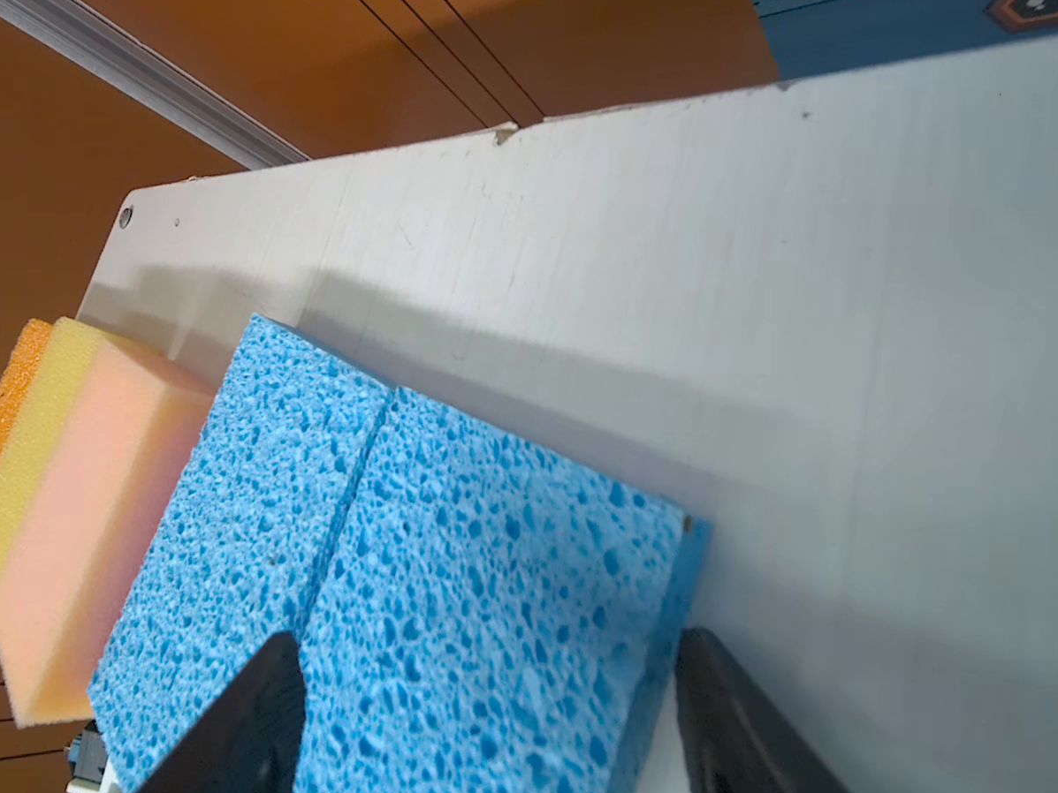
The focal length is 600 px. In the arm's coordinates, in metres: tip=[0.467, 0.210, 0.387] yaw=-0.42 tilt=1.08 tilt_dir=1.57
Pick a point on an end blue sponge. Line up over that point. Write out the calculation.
End blue sponge: at (514, 525)
Going straight down, the gripper lands at: (526, 659)
Gap right in the image ≈ -0.002 m
Gap up in the image ≈ 0.021 m
Image right, in the arm's axes = (cos(yaw), sin(yaw)) = (cos(-0.42), sin(-0.42)) = (0.913, -0.408)
Image up, in the arm's axes = (-sin(yaw), cos(yaw)) = (0.408, 0.913)
Move = gap right × image right + gap up × image up = -0.002 × (0.913, -0.408) + 0.021 × (0.408, 0.913) = (0.007, 0.020) m
Goal = tip + move = (0.467, 0.210) + (0.007, 0.020) = (0.474, 0.230) m
Length of the move = √(0.007² + 0.020²) = 0.021 m
Lined up to begin with (within 0.02 m)? 0.021 ≥ 0.02, so no
